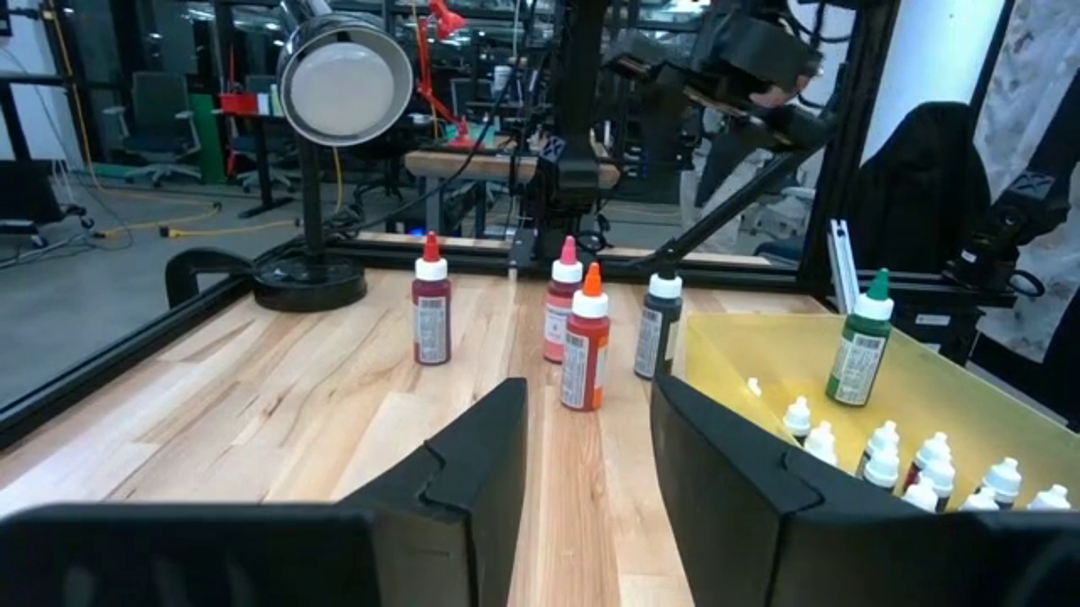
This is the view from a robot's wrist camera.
Input: Checking: how far is the green-capped bottle at (x=864, y=344) from the pale wooden table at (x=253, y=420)? A rough figure will do.
Output: 49 centimeters.
Input: Depth estimate for the green-capped bottle, please. A rough figure will do.
Output: 46 centimeters.
Input: Can u tell how long the green-capped bottle is
A rough figure will do.
Output: 12 centimeters.
